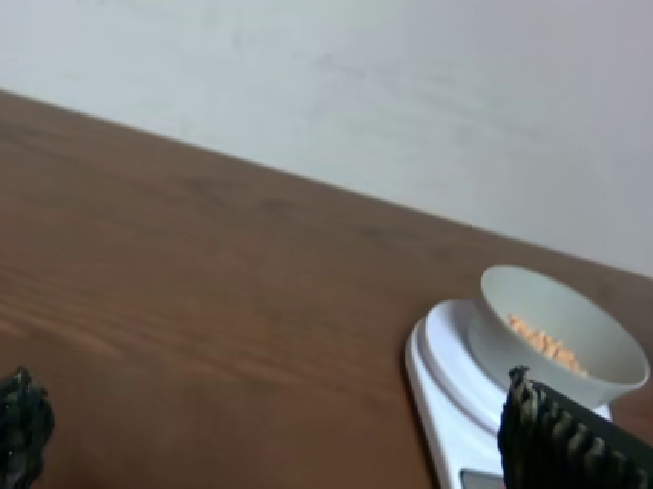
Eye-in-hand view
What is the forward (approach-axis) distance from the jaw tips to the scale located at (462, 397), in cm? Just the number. 17.1
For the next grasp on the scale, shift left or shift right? right
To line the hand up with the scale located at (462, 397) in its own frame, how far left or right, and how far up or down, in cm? right: 11.8, down: 16.5
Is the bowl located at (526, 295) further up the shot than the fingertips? yes
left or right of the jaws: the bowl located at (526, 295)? right
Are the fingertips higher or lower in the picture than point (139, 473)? higher
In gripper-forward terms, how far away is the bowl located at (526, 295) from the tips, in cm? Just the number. 26.2
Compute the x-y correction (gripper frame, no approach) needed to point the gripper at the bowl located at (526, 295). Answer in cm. right: 19.5, down: 14.6
